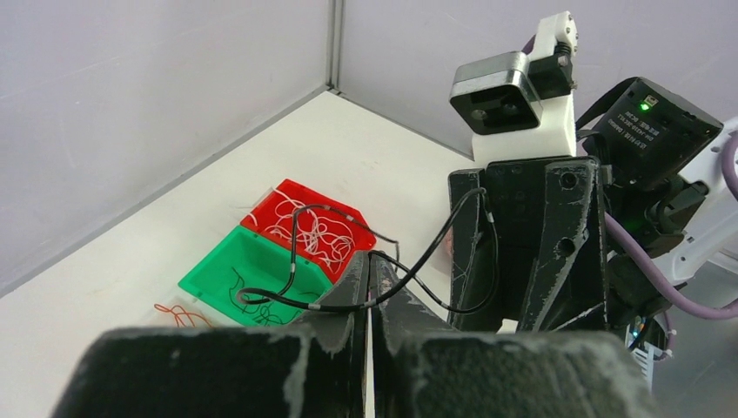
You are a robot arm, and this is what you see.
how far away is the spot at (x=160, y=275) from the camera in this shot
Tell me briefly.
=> The range from the camera to the spot at (x=160, y=275) is 57.4cm.
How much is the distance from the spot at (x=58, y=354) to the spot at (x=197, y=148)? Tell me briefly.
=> The straight-line distance between the spot at (x=58, y=354) and the spot at (x=197, y=148) is 40.5cm.
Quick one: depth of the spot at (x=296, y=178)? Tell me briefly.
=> The depth of the spot at (x=296, y=178) is 74.7cm.
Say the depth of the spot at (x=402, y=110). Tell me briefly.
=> The distance from the camera to the spot at (x=402, y=110) is 96.7cm.
